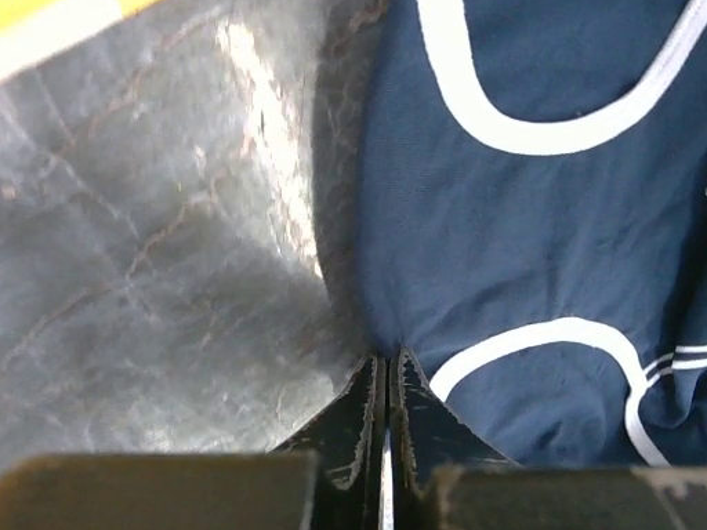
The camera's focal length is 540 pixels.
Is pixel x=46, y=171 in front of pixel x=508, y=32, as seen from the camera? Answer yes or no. Yes.
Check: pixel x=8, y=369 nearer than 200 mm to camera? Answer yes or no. Yes.
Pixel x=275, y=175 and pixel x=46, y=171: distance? 42 mm.
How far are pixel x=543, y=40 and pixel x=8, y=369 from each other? 141 mm.
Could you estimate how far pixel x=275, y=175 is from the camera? 119 mm.
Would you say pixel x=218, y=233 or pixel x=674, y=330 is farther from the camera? Pixel x=674, y=330.
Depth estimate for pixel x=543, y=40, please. 137 mm.
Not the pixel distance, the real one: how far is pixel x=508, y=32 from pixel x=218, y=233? 84 mm.
